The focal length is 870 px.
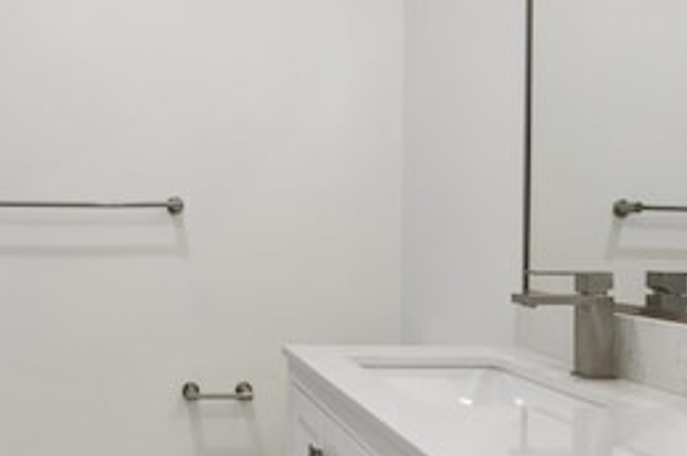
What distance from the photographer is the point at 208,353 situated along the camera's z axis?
2563 mm

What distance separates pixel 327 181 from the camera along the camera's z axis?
8.63 ft

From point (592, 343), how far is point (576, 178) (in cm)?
34

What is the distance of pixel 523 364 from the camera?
5.47ft

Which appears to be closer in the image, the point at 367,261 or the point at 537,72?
the point at 537,72

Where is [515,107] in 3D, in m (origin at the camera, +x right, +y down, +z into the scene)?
(0.35, -0.26, 1.94)

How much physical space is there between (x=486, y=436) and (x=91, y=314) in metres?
1.73

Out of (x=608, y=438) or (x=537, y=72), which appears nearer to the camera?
(x=608, y=438)

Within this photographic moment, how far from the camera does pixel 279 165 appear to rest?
2599 millimetres

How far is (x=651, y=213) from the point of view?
4.95 ft

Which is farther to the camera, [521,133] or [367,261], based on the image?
[367,261]

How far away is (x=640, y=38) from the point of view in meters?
1.54

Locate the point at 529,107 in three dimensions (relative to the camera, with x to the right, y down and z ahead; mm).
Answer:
(369, -246, 1876)

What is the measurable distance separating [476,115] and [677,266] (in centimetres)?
79

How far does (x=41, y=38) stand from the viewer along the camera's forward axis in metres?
2.47

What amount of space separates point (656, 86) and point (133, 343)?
1.62 m

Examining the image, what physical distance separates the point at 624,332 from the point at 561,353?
0.21 meters

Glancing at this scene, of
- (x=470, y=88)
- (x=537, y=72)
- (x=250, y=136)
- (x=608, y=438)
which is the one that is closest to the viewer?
(x=608, y=438)

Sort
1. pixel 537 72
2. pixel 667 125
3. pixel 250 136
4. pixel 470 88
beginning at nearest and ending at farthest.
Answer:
1. pixel 667 125
2. pixel 537 72
3. pixel 470 88
4. pixel 250 136

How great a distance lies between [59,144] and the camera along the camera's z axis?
2.48m

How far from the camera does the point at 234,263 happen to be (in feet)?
8.45

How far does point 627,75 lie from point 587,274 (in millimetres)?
345

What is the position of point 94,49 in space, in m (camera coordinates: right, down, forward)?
(-0.74, -0.53, 2.50)
